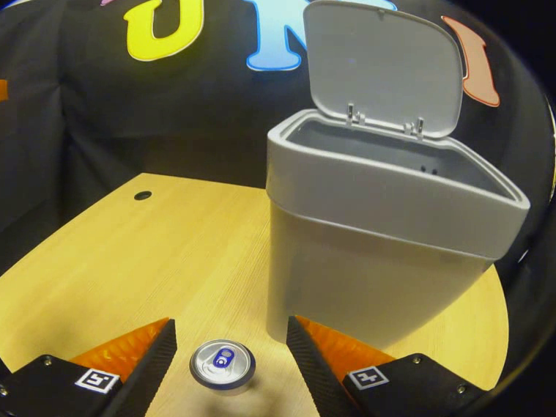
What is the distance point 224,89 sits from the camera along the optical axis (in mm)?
475

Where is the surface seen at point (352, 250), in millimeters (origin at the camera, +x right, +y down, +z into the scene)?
(54, 32, 159)

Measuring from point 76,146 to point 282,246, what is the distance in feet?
3.067

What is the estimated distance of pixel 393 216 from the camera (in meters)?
0.134

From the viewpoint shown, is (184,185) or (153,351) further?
(184,185)

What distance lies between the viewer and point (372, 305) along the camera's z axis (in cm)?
19.2

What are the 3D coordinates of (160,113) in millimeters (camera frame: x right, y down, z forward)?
(-310, -307, 547)

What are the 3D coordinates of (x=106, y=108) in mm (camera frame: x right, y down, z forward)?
(-529, -390, 552)

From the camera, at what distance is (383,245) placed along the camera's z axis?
5.83 inches

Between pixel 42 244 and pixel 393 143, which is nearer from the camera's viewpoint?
pixel 393 143

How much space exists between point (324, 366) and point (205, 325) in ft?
0.858

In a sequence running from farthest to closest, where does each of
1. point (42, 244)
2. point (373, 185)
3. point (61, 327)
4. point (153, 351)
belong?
point (42, 244) > point (61, 327) > point (373, 185) > point (153, 351)

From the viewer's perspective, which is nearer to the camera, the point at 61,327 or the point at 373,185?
the point at 373,185

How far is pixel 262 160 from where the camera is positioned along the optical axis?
0.579 metres

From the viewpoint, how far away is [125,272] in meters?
0.351

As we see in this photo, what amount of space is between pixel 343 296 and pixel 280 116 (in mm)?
438

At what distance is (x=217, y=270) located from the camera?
0.381m

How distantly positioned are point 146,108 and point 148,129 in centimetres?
7.5

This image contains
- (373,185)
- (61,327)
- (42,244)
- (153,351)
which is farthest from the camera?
(42,244)

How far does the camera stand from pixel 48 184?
54.6 cm

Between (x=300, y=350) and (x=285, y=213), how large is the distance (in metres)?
0.103

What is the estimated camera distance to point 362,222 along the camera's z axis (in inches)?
5.63

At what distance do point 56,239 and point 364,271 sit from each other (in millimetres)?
678
